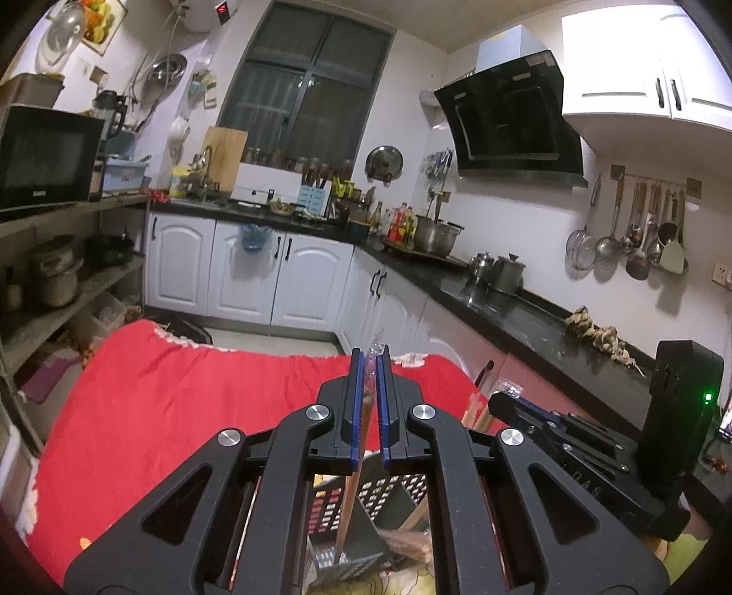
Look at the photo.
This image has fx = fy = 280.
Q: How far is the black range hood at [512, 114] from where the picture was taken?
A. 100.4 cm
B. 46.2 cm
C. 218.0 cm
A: A
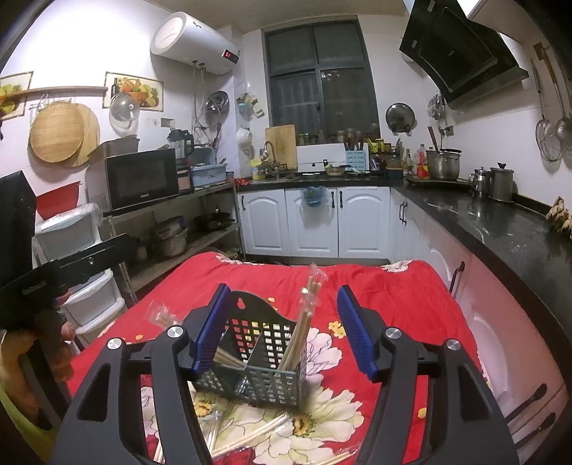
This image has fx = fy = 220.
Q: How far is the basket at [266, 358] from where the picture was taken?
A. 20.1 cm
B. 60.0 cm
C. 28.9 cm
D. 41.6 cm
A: C
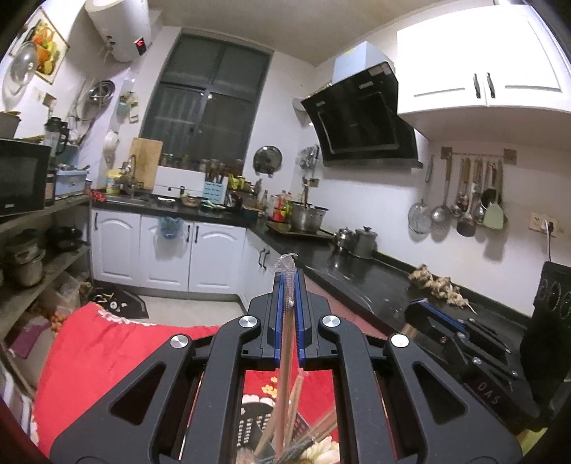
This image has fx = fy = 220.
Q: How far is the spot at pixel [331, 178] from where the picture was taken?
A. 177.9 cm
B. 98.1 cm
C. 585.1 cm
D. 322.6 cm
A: A
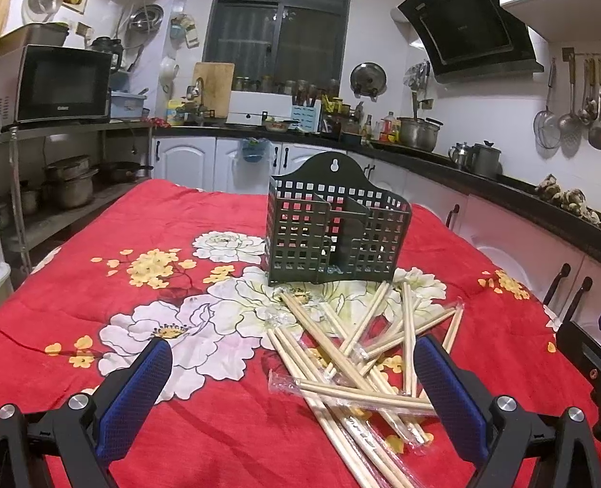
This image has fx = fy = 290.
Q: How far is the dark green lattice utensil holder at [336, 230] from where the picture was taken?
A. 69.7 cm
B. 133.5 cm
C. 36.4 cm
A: C
